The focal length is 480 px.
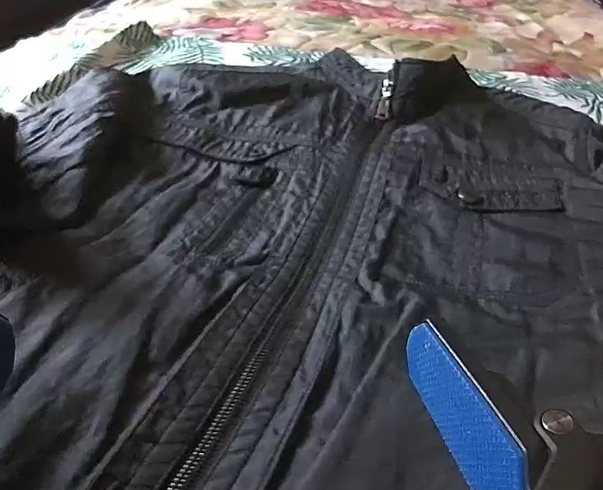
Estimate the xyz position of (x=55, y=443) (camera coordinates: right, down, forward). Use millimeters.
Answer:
(-89, 79, 152)

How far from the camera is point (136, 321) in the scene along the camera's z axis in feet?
0.698

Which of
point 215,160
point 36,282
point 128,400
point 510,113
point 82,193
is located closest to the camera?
point 128,400

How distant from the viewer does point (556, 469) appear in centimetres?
6.5

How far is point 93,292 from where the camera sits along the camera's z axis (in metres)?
0.226

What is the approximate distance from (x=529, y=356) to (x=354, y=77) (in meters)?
0.364

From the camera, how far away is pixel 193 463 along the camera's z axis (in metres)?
0.163

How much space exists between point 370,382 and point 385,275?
7.8 centimetres

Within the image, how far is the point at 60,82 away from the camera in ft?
1.618

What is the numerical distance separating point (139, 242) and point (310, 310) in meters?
0.112

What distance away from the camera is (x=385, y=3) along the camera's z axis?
3.133 ft

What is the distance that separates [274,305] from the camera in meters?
0.243

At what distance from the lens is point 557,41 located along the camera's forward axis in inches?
27.83

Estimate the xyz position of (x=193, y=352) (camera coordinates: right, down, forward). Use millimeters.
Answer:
(-47, 49, 206)

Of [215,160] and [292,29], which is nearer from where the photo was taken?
[215,160]

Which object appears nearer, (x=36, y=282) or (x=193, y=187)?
(x=36, y=282)

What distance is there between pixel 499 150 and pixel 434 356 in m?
0.310

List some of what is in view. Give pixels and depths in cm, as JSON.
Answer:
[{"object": "black zip-up jacket", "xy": [300, 255], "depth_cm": 28.3}]
